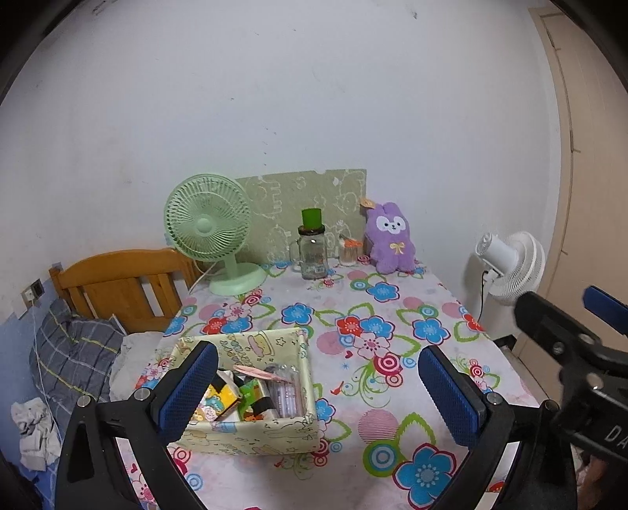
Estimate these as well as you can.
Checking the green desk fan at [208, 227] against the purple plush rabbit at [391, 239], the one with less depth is the green desk fan.
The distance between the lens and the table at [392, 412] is 29.6 centimetres.
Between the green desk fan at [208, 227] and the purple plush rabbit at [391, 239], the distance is 47.4 centimetres.
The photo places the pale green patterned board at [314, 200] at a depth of 70.8 centimetres.
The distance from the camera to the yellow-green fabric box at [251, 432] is 20.6 centimetres.
